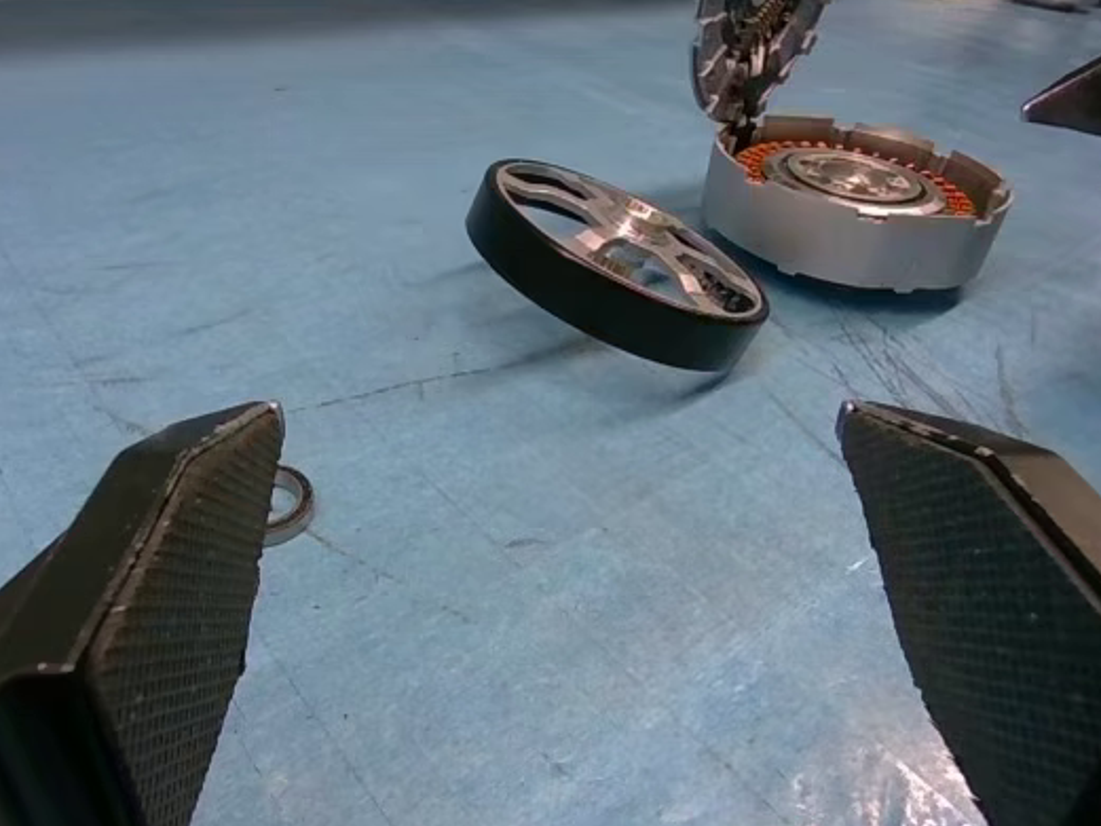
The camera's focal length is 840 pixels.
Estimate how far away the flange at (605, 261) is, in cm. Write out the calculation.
Physical size ≈ 7.7 cm
Opposite edges: (476, 197), (752, 335)
Apparent size = √((752 - 476)² + (335 - 197)²) = 309 px
Distance from the camera = focal length · physical size / apparent size = 840 · 7.7 / 309 = 20.9 cm
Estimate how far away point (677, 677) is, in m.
0.140
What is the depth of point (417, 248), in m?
0.265
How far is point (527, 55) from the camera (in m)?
0.481
